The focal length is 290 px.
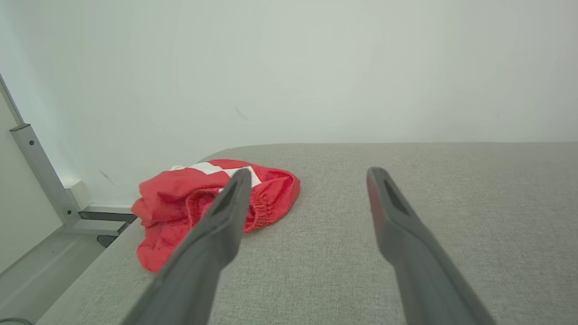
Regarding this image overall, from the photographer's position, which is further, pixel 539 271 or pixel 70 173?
pixel 70 173

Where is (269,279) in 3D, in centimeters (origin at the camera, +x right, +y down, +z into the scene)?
(-1.8, 10.8, 26.4)

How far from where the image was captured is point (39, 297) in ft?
2.622

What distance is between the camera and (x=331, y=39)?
59.9cm

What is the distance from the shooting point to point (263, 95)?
26.72 inches

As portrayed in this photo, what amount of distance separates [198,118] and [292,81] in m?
0.260

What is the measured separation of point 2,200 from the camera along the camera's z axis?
28.35 inches

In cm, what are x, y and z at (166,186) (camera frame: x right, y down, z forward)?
(-13.5, 2.6, 32.3)

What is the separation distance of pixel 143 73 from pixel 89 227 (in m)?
0.486

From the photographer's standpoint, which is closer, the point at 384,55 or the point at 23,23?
the point at 384,55

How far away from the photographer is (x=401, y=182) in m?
0.361

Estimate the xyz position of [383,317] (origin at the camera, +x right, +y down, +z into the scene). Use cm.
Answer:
(7.4, 12.2, 21.7)

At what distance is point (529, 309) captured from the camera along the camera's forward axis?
200mm

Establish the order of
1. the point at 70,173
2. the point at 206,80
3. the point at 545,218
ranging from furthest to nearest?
1. the point at 70,173
2. the point at 206,80
3. the point at 545,218

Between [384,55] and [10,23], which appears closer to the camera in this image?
[384,55]

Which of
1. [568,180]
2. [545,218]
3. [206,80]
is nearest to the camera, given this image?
[545,218]

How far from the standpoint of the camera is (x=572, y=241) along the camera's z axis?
0.798 feet

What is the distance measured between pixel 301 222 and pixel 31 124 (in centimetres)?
87.2

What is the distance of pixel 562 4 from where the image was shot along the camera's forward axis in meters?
0.488

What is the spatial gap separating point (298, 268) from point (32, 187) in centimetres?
86.9

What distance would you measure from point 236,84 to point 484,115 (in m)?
0.557

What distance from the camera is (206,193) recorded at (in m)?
0.339

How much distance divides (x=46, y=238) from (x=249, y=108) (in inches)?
27.38
